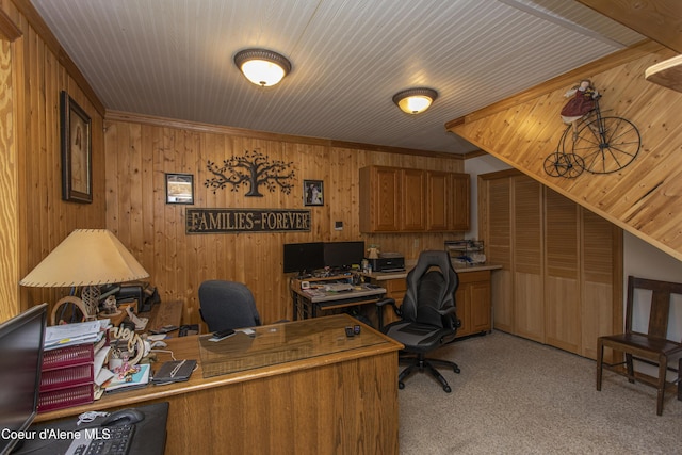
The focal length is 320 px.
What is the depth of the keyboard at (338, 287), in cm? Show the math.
Edges: (324, 288), (352, 285)
True size: about 31.0 cm
Apparent size = sqrt((352 - 324)^2 + (288 - 285)^2) = 28 px
Distance = focal length * true size / apparent size = 320 * 31.0 / 28 = 354.3 cm
